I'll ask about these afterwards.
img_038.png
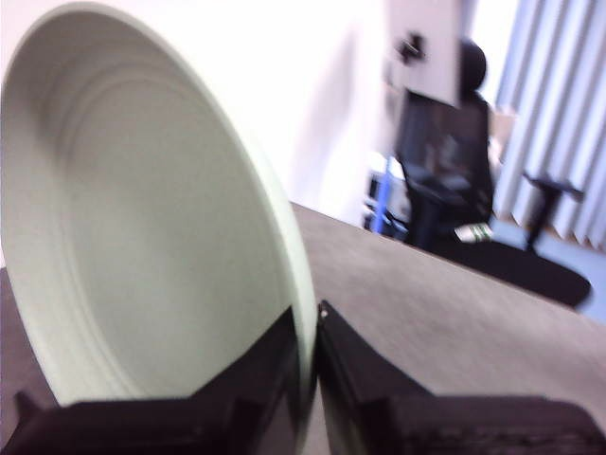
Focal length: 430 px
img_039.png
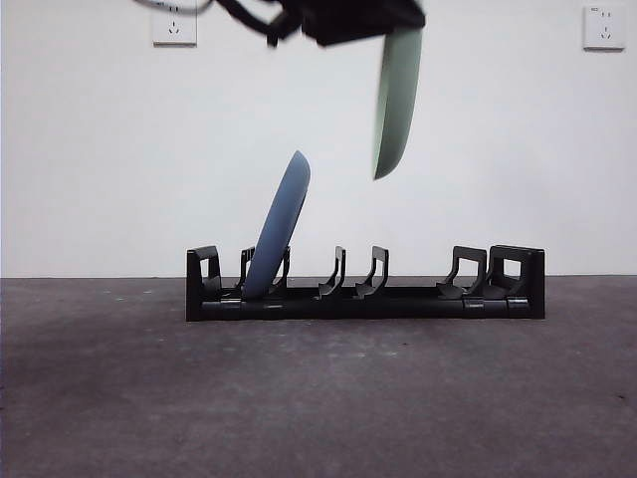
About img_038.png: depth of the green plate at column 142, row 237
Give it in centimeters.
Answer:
17.6 cm
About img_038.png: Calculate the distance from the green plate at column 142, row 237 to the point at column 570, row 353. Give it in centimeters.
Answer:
60.4 cm
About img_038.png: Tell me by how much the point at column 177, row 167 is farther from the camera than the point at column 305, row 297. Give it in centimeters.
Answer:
4.9 cm
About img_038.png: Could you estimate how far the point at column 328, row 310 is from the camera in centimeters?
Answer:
12.3 cm
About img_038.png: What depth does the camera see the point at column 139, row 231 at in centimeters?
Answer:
17.7 cm
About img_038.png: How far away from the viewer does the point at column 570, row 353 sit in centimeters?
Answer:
58.0 cm
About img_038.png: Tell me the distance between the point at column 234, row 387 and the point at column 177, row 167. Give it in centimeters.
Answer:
9.5 cm
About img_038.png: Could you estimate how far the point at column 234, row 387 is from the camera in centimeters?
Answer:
8.3 cm
